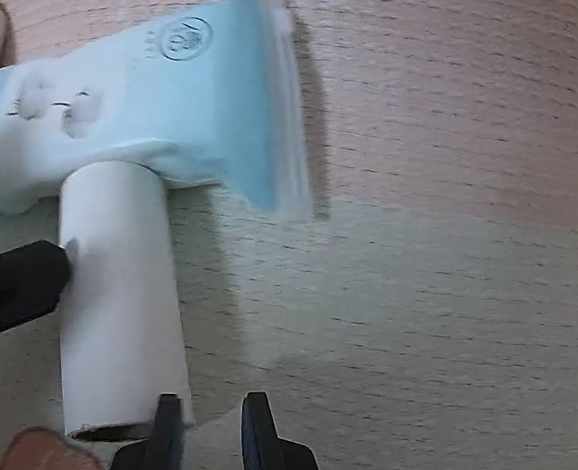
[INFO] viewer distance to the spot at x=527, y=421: 0.15 m
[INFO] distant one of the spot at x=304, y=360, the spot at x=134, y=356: The spot at x=304, y=360
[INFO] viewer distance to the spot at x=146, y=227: 0.16 m
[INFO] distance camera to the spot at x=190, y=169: 0.17 m
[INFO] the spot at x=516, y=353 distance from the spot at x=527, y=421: 0.03 m
